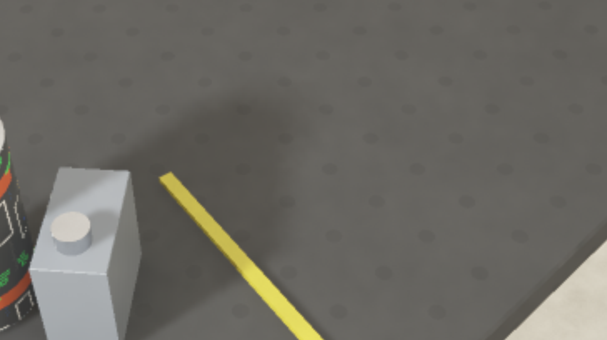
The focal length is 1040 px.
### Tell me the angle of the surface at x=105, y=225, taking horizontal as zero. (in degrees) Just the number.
0

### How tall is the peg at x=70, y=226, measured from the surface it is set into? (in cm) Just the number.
1

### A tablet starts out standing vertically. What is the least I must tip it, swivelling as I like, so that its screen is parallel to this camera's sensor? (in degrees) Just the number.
47

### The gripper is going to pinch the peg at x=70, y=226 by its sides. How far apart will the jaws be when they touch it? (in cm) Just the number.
2

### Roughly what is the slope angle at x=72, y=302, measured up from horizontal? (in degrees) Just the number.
90

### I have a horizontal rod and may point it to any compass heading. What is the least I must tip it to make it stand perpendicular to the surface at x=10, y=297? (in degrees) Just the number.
0

